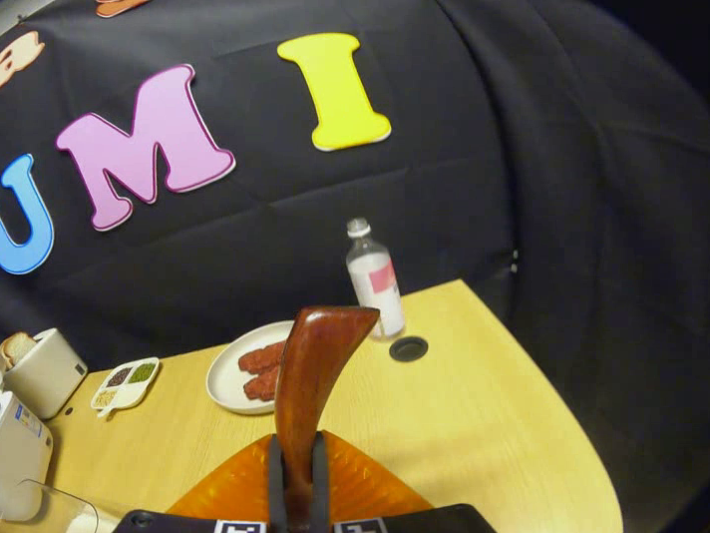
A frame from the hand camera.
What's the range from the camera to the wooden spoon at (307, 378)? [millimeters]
100 millimeters.
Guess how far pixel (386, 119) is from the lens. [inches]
23.1 inches.
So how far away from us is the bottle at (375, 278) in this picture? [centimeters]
40.6 centimeters.
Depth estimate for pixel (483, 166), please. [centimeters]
66.5 centimeters.
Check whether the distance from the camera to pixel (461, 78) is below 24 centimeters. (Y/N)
N.
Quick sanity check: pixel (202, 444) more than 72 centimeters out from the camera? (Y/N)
N.
